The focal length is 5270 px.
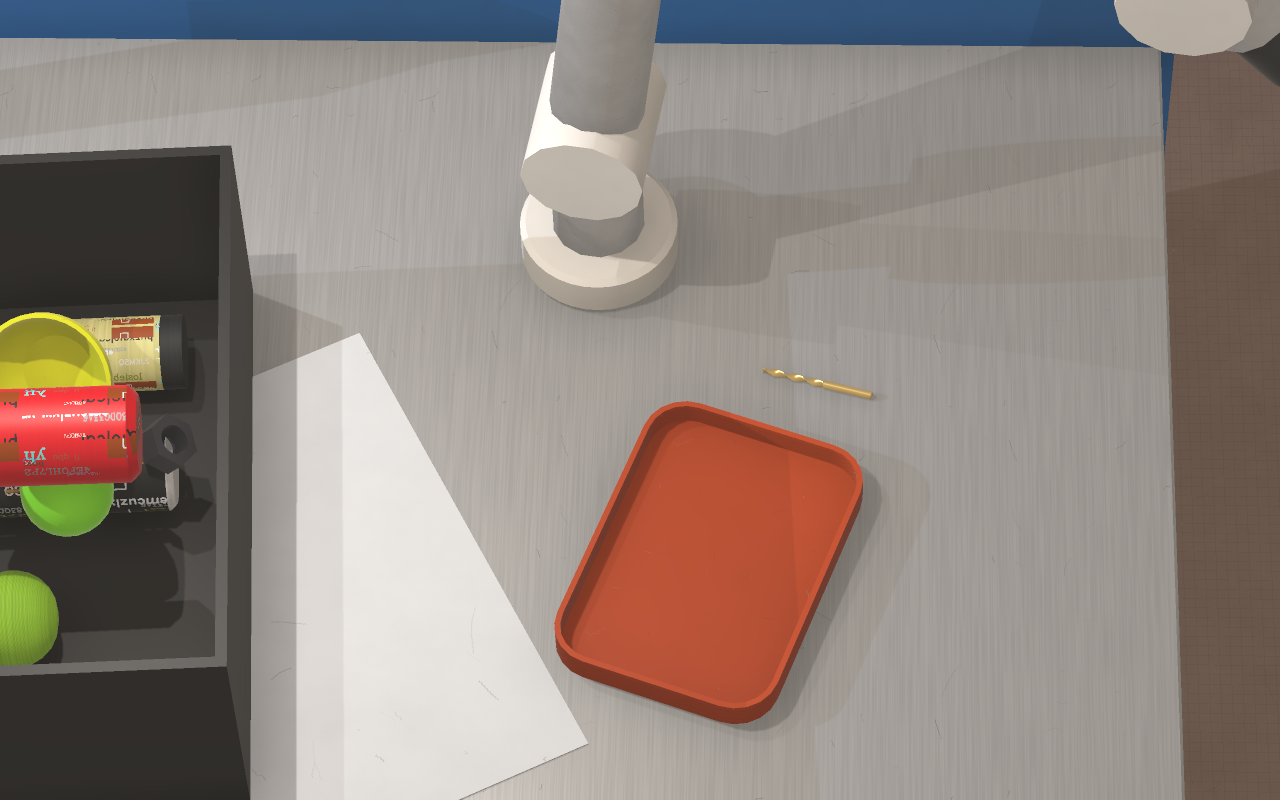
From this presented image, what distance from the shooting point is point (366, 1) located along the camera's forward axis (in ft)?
12.152

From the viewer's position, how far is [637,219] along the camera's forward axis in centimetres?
358.2

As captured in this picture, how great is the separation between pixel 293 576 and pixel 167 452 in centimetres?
12.0

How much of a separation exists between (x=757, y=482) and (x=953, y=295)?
0.204m

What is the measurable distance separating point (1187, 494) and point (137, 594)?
107.9cm

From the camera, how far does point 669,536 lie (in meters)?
3.503

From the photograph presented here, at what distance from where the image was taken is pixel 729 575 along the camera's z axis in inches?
137.21

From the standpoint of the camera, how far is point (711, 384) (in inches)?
140.67

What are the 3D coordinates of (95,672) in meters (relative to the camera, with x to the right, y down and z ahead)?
(-0.337, 0.169, 3.261)

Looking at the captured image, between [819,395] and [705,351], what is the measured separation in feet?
0.280

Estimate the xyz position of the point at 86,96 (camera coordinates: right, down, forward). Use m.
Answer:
(-0.391, -0.214, 3.721)

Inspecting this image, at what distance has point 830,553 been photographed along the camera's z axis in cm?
347.2

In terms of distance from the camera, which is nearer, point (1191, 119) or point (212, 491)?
point (212, 491)

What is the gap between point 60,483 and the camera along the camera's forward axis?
337.3cm

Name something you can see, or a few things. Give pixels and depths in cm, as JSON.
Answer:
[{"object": "tray", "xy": [709, 562], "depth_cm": 349.1}]

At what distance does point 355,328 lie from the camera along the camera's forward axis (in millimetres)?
3605

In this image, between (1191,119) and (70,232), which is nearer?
(70,232)

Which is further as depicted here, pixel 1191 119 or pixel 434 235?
pixel 1191 119
